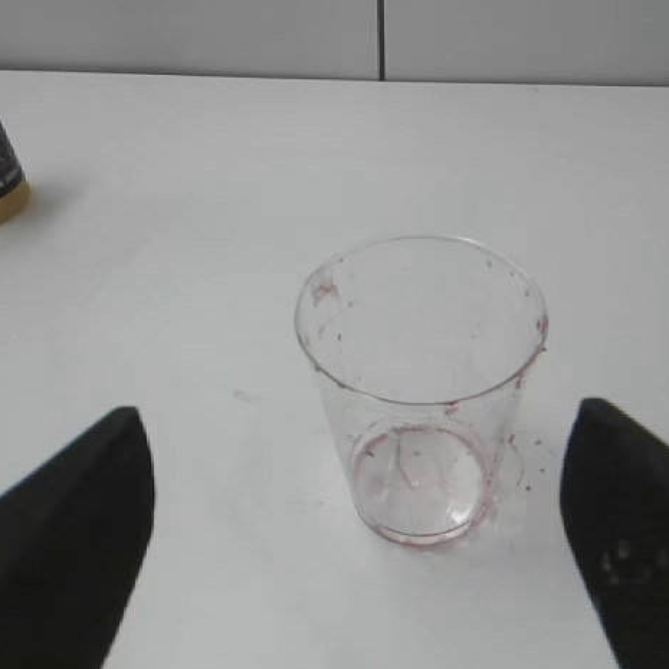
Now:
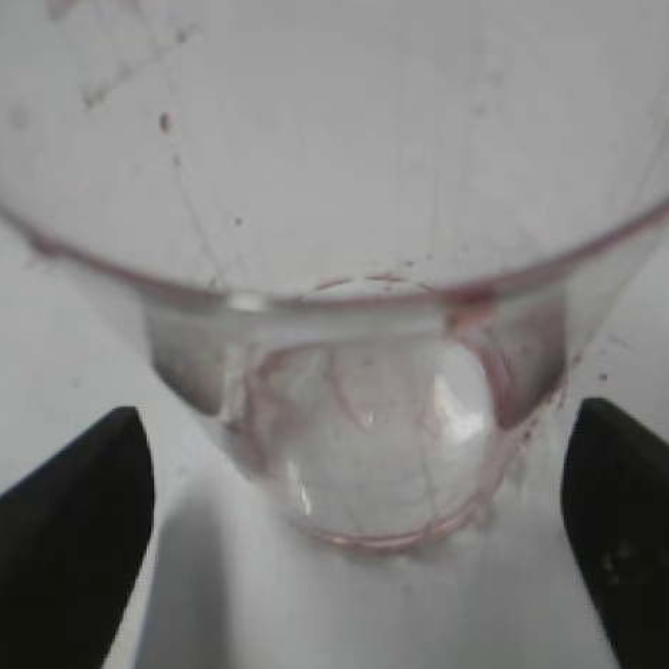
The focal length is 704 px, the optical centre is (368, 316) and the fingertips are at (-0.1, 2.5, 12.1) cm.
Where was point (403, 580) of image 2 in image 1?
[432, 563]
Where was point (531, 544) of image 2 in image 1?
[498, 550]
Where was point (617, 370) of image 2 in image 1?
[549, 466]
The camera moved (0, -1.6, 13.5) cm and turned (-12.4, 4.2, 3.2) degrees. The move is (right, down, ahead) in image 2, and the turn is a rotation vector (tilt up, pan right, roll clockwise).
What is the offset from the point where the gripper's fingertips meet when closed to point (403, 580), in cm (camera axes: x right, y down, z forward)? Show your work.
Same point in image 1: (432, 563)
Lens distortion: small
Corrected for the turn = (432, 563) rotated by (12.4, -4.2, -3.2) degrees = (387, 399)
Shift in y = 399 - 580 = -181 px
Pixels from centre = 399 - 316 = 83 px
Depth = (focal length × move down - pixels from centre × move ahead) / shift = (704 × (-1.6) - 83 × 13.5) / (-181) = (-1126.4 - 1120.5) / (-181) = -2246.9 / (-181) = 12.4 cm
Right of the camera = (x - centre x) × depth / focal length = (403 - 368) × 12.4 / 704 = 0.6 cm
Down from the camera = (y - centre y) × depth / focal length = (580 - 316) × 12.4 / 704 = 4.6 cm
From the fingertips = (right, down, depth) - fingertips = (0.6, 4.6, 12.4) - (-0.1, 2.5, 12.1) = (0.7, 2.1, 0.3) cm
Between the fingers? no
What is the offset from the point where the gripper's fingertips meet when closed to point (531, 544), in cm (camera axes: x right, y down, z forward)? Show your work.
Same point in image 1: (498, 550)
Lens distortion: small
Corrected for the turn = (498, 550) rotated by (12.4, -4.2, -3.2) degrees = (448, 383)
Shift in y = 383 - 544 = -161 px
Pixels from centre = 383 - 316 = 67 px
Depth = (focal length × move down - pixels from centre × move ahead) / shift = (704 × (-1.6) - 67 × 13.5) / (-161) = (-1126.4 - 904.5) / (-161) = -2030.9 / (-161) = 12.6 cm
Right of the camera = (x - centre x) × depth / focal length = (531 - 368) × 12.6 / 704 = 2.9 cm
Down from the camera = (y - centre y) × depth / focal length = (544 - 316) × 12.6 / 704 = 4.1 cm
From the fingertips = (right, down, depth) - fingertips = (2.9, 4.1, 12.6) - (-0.1, 2.5, 12.1) = (3.0, 1.6, 0.5) cm
Between the fingers? maybe
